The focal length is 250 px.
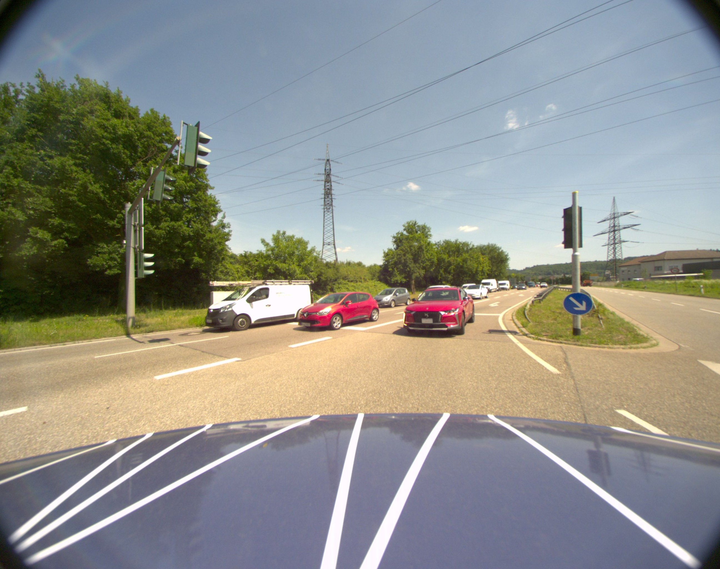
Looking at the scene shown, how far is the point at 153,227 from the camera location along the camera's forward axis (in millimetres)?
15410

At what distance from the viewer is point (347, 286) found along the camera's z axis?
37224mm

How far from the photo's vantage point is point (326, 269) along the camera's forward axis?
29.4 meters

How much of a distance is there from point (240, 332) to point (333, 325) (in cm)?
401

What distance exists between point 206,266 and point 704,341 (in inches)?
969

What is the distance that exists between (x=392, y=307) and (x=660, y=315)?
48.1ft

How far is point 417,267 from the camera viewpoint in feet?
115

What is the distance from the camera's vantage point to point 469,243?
47.9 meters

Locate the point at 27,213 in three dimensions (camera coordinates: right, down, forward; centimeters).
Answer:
(-1593, -350, 1206)

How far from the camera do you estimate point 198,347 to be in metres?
7.95

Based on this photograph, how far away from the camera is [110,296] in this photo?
19.8 m

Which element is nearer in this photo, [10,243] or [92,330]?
[92,330]

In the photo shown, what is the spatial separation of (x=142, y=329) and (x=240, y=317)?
15.3 ft

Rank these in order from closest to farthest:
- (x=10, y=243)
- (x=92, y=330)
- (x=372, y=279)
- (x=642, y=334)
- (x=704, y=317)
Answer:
(x=642, y=334), (x=92, y=330), (x=704, y=317), (x=10, y=243), (x=372, y=279)

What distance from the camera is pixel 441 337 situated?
314 inches

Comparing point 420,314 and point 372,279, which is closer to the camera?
point 420,314

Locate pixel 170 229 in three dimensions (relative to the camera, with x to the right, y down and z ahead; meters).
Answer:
(-11.85, -3.58, 15.71)

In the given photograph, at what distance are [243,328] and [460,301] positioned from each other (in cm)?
867

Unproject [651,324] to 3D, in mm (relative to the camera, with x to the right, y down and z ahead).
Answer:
(10833, 1392, 9445)

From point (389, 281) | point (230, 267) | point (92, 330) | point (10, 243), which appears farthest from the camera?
point (389, 281)

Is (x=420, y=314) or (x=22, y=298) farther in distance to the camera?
(x=22, y=298)

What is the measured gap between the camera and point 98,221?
14188mm

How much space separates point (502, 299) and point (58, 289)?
1405 inches
